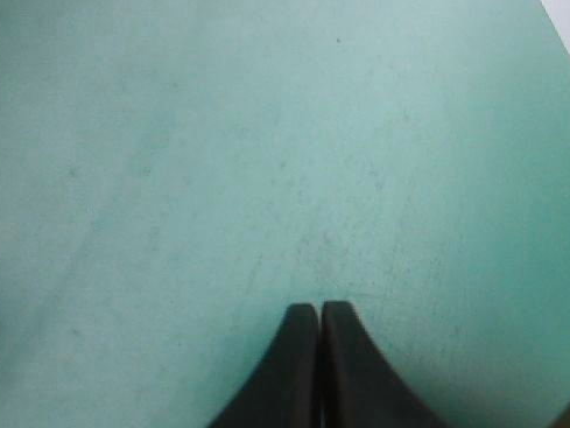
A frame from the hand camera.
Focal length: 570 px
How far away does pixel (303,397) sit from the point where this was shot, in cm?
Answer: 8.3 centimeters
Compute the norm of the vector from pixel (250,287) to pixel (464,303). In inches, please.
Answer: 7.2 inches
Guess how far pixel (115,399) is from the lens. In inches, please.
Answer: 7.7 inches
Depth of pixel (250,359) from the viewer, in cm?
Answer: 23.8 centimeters
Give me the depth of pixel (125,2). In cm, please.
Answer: 21.4 centimeters
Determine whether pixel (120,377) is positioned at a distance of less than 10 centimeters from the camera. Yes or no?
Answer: No
